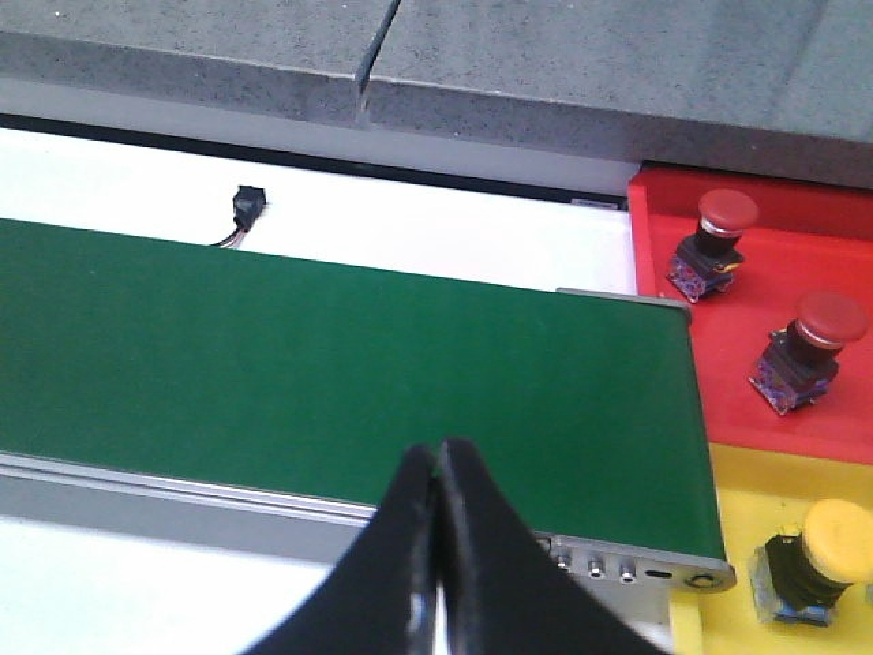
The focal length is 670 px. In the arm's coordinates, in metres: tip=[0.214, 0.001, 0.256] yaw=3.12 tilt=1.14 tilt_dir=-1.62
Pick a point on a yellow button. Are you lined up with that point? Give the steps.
Yellow button: pixel (838, 526)
Spot straight below the gripper: below the image
Error right in the image: about 0.182 m
Error up in the image: about 0.082 m
Image right, in the arm's axes = (cos(yaw), sin(yaw)) = (cos(3.12), sin(3.12)) = (-1.000, 0.022)
Image up, in the arm's axes = (-sin(yaw), cos(yaw)) = (-0.022, -1.000)
Move = error right * image right + error up * image up = 0.182 * (-1.000, 0.022) + 0.082 * (-0.022, -1.000) = (-0.184, -0.078) m
Goal = tip + move = (0.214, 0.001) + (-0.184, -0.078) = (0.030, -0.077) m
Length of the move = sqrt((-0.184)^2 + (-0.078)^2) = 0.200 m
Lined up (within 0.02 m)? 0.200 >= 0.02, so no
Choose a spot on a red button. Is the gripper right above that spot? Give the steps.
Red button: pixel (726, 208)
Spot straight below the gripper: below the image
Error right in the image: about 0.197 m
Error up in the image: about 0.297 m
Image right, in the arm's axes = (cos(yaw), sin(yaw)) = (cos(3.12), sin(3.12)) = (-1.000, 0.022)
Image up, in the arm's axes = (-sin(yaw), cos(yaw)) = (-0.022, -1.000)
Move = error right * image right + error up * image up = 0.197 * (-1.000, 0.022) + 0.297 * (-0.022, -1.000) = (-0.204, -0.293) m
Goal = tip + move = (0.214, 0.001) + (-0.204, -0.293) = (0.010, -0.292) m
Length of the move = sqrt((-0.204)^2 + (-0.293)^2) = 0.357 m
Lined up (within 0.02 m)? 0.357 >= 0.02, so no
